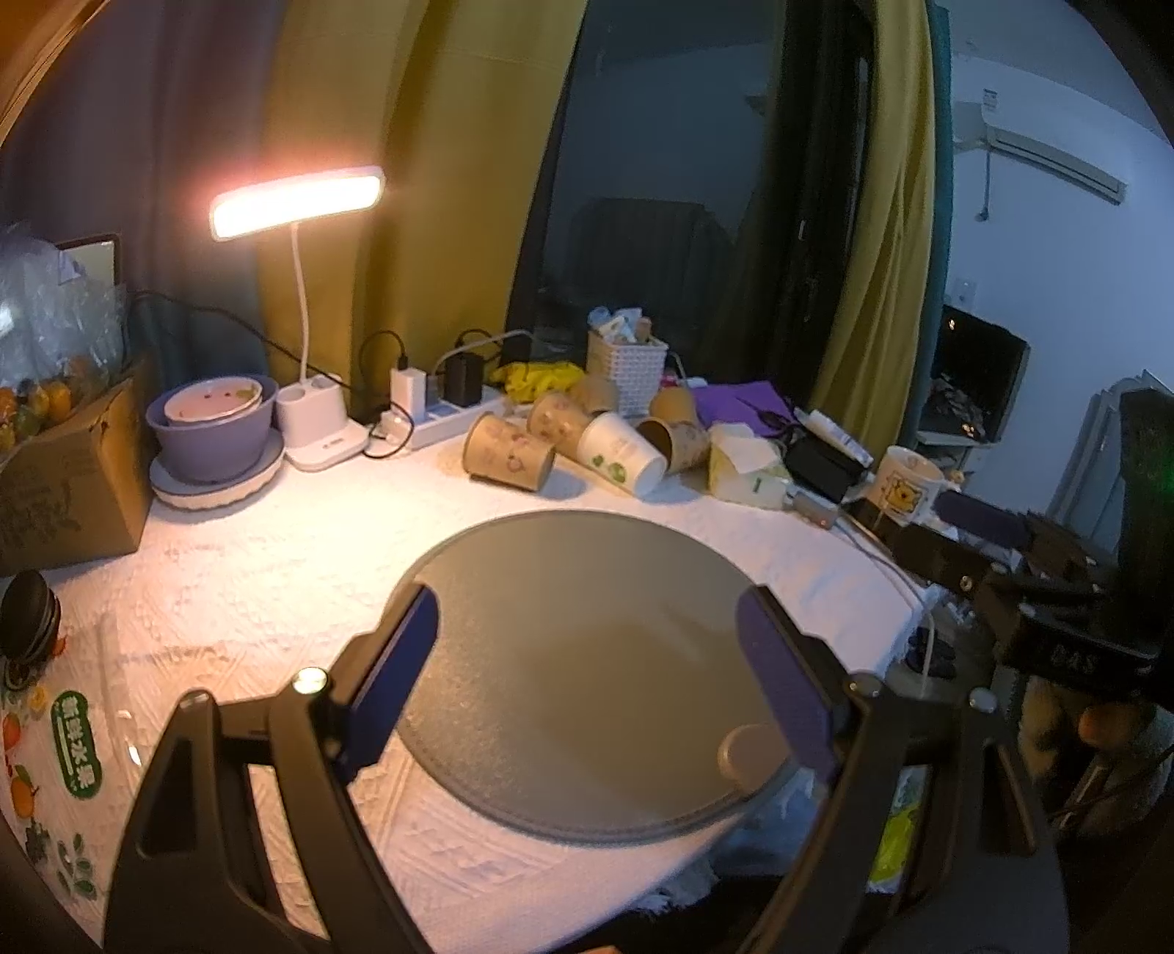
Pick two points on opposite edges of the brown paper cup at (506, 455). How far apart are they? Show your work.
Actual span ≈ 5.9 cm
Edges: (495, 481), (520, 428)
Span in the image = √((520 - 495)² + (481 - 428)²) = 59 px
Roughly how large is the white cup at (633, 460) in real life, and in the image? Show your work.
Actual span ≈ 9.9 cm
Edges: (586, 429), (661, 479)
Span in the image = √((661 - 586)² + (479 - 429)²) = 90 px
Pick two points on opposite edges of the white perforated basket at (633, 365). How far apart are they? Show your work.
Actual span ≈ 11.2 cm
Edges: (588, 372), (660, 378)
Span in the image = √((660 - 588)² + (378 - 372)²) = 72 px
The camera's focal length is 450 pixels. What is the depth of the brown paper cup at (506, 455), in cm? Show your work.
Distance = focal length × actual span / span in the image = 450 × 5.9 / 59 = 45.0 cm
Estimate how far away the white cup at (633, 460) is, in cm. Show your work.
Distance = focal length × actual span / span in the image = 450 × 9.9 / 90 = 49.5 cm
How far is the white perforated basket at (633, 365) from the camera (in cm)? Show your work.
Distance = focal length × actual span / span in the image = 450 × 11.2 / 72 = 70.0 cm
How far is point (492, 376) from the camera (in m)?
0.654
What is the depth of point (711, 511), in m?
0.487
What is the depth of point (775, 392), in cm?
74.5
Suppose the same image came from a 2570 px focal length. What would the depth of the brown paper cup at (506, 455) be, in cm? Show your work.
Distance = focal length × actual span / span in the image = 2570 × 5.9 / 59 = 257.0 cm
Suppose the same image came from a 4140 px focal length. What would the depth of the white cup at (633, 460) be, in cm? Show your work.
Distance = focal length × actual span / span in the image = 4140 × 9.9 / 90 = 455.4 cm
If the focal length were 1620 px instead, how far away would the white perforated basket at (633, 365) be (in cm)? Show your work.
Distance = focal length × actual span / span in the image = 1620 × 11.2 / 72 = 252.0 cm
